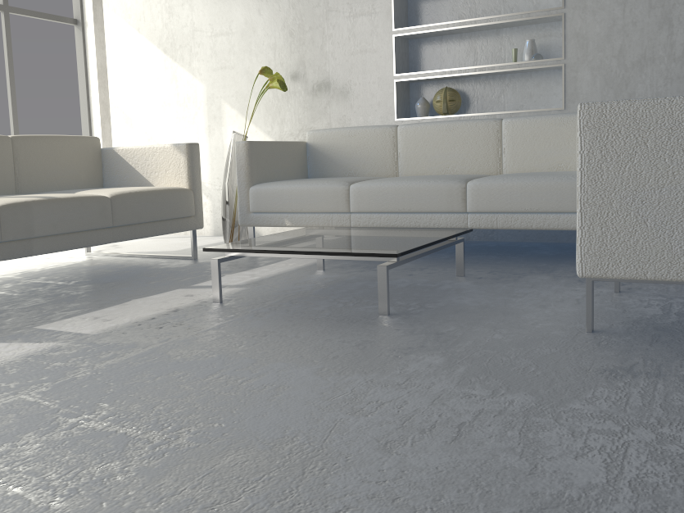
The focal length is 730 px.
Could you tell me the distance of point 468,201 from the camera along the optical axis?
3182 mm

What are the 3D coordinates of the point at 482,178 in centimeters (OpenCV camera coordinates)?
(61, -34, 318)

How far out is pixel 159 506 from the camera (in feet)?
3.36

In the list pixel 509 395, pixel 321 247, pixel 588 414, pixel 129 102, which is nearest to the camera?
pixel 588 414

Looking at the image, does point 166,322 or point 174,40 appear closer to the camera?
point 166,322

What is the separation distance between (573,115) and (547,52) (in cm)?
61

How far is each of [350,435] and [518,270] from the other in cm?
187

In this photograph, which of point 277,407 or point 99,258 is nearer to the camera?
point 277,407

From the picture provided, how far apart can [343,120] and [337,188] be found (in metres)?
0.99

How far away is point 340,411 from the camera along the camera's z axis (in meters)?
1.39

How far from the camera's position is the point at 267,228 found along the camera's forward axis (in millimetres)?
4671

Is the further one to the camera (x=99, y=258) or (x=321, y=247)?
(x=99, y=258)

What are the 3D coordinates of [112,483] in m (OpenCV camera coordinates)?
(-0.35, 0.35, 1.10)

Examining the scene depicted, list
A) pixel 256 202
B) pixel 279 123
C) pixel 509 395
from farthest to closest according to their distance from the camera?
pixel 279 123, pixel 256 202, pixel 509 395

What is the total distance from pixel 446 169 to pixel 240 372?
2.41 m

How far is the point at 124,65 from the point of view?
503 centimetres

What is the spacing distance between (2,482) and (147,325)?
1.08 metres

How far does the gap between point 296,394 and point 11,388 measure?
65cm

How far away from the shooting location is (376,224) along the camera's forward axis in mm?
3407

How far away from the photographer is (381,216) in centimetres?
339

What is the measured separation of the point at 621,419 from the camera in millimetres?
1315

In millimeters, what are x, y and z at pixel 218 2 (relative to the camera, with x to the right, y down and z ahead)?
(-796, -1636, 4611)

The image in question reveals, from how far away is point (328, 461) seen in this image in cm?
116
